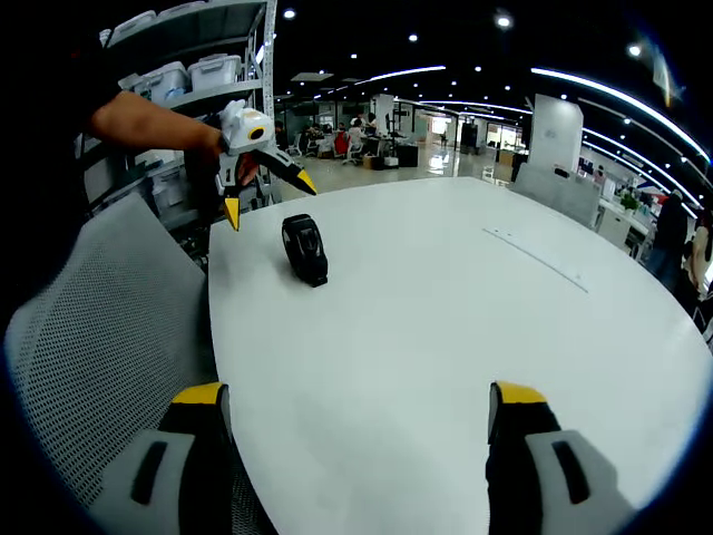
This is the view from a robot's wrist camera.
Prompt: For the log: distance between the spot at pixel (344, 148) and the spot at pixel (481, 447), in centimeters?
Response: 555.6 cm

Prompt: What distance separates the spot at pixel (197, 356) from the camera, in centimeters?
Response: 24.1 cm

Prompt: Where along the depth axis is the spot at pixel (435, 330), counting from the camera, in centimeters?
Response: 26.2 cm

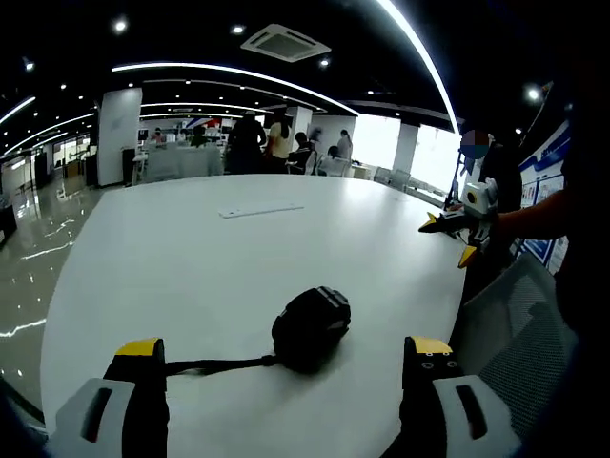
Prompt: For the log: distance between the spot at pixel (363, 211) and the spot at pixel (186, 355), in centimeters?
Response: 71.6 cm

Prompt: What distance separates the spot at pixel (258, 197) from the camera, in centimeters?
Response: 69.9 cm

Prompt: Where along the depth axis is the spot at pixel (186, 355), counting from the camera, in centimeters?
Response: 18.0 cm

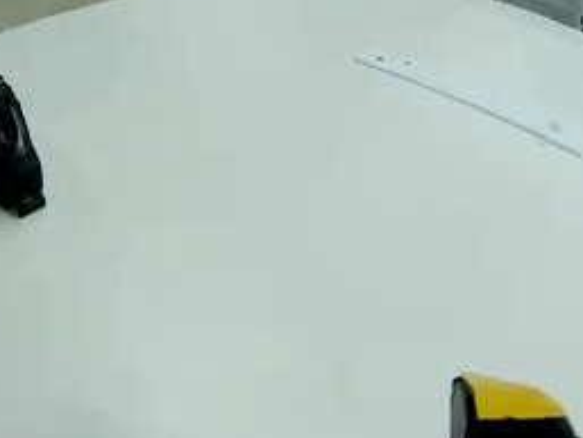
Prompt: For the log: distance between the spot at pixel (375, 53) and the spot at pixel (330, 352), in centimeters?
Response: 43.4 cm

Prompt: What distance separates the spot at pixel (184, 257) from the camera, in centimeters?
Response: 29.2 cm

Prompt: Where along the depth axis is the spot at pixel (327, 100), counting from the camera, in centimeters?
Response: 46.5 cm

